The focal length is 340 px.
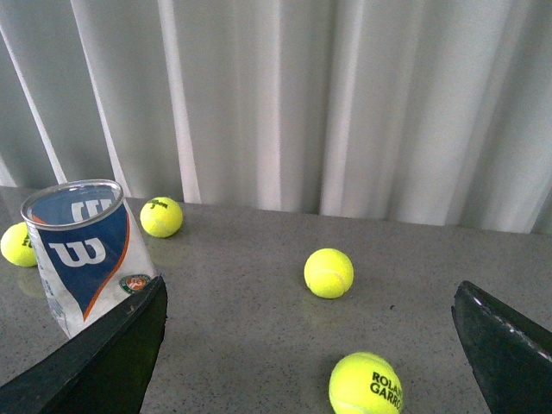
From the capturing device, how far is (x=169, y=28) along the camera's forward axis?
514 mm

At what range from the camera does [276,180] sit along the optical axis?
645 millimetres

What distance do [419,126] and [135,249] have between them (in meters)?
0.494

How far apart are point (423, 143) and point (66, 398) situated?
0.623 meters

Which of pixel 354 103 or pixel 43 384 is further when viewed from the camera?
pixel 354 103

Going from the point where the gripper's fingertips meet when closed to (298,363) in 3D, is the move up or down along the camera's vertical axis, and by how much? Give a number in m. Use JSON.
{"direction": "down", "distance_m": 0.151}

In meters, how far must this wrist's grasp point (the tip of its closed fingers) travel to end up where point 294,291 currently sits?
0.402

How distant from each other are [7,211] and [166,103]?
0.381 m

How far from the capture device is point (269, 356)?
15.65 inches

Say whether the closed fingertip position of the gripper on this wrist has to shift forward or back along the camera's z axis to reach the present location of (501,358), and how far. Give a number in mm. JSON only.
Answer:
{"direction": "back", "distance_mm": 20}

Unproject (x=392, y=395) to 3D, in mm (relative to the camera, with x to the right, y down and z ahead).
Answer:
(103, 165, 305)

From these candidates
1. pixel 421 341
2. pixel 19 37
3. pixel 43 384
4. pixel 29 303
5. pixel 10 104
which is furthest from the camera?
pixel 10 104

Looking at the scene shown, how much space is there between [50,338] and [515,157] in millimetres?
751

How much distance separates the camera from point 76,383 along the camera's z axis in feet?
0.205

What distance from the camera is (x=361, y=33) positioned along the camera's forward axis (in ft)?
1.594

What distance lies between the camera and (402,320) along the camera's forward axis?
44.8 cm

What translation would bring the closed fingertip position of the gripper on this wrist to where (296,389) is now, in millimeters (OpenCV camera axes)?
(13, 167, 262)

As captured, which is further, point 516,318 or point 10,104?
point 10,104

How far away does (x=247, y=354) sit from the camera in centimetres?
39.9

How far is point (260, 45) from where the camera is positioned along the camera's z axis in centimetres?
53.5

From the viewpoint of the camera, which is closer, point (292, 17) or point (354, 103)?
point (292, 17)

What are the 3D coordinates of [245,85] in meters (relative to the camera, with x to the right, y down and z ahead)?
(-0.053, -0.216, 0.590)

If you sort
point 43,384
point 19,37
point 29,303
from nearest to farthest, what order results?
point 43,384, point 29,303, point 19,37

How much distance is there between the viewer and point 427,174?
611mm

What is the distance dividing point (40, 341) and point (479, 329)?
1.577ft

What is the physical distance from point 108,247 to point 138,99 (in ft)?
1.408

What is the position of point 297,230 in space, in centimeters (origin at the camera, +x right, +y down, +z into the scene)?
(3.9, 3.5, 62.8)
